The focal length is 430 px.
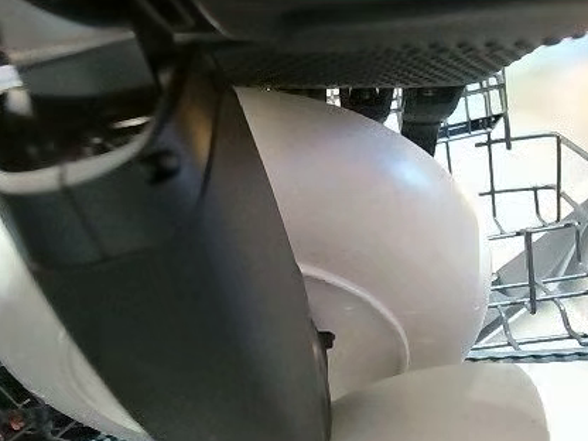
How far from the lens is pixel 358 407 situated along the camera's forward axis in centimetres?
11.2

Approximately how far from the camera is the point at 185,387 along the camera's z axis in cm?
6.8

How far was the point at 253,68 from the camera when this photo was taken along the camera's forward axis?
72mm

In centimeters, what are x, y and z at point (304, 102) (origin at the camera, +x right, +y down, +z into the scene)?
(0.3, -2.9, 10.5)

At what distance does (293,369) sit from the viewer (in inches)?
3.16

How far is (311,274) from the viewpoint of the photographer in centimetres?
10.5

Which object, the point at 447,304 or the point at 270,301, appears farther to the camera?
the point at 447,304

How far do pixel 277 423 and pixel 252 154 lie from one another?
0.167ft

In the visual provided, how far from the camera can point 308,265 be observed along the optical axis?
105 mm

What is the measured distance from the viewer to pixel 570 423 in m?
0.097

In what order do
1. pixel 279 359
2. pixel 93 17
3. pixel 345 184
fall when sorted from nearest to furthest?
pixel 93 17 → pixel 279 359 → pixel 345 184

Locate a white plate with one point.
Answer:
(368, 270)

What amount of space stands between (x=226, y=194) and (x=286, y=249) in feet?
0.076

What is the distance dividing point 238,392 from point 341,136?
63mm

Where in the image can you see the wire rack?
[553,255]

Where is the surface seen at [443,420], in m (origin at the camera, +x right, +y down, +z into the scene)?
(0.037, 0.050, 0.104)

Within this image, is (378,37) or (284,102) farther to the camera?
(284,102)

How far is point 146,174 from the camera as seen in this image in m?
0.051
